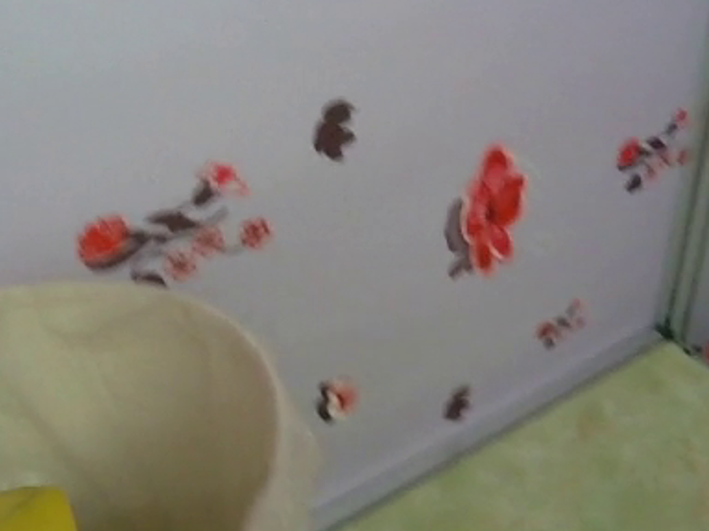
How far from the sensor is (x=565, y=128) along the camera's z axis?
2.011 feet

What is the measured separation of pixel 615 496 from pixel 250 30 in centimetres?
48.1

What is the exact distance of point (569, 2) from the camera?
555 millimetres

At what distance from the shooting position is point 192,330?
14.99 inches

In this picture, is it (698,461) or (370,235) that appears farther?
(698,461)

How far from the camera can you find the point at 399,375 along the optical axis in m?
0.633

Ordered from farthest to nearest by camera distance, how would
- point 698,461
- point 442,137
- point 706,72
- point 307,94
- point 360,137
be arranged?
point 706,72
point 698,461
point 442,137
point 360,137
point 307,94

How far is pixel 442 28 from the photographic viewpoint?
50.4 centimetres

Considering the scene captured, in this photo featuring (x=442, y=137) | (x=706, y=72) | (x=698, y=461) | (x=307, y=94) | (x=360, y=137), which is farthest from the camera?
(x=706, y=72)

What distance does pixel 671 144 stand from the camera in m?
0.702

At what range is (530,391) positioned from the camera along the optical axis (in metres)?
0.737

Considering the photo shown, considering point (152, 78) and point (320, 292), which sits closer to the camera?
point (152, 78)

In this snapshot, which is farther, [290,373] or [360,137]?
[290,373]

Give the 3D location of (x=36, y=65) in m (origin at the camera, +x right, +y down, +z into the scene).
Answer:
(-0.163, -0.103, 0.387)

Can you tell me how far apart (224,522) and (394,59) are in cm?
31.7

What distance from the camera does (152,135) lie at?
434mm

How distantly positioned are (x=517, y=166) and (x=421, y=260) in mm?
116

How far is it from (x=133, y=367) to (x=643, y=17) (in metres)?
0.500

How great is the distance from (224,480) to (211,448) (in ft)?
0.068

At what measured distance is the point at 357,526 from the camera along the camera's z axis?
0.611 metres

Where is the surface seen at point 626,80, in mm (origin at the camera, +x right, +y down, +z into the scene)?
(245, -167, 629)

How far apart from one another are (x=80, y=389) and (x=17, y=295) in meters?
0.066

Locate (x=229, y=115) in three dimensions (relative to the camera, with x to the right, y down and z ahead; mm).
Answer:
(-75, -92, 453)
